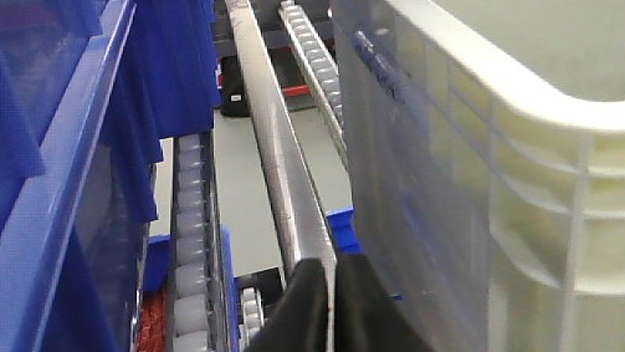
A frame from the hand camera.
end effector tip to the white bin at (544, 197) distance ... 7.1 centimetres
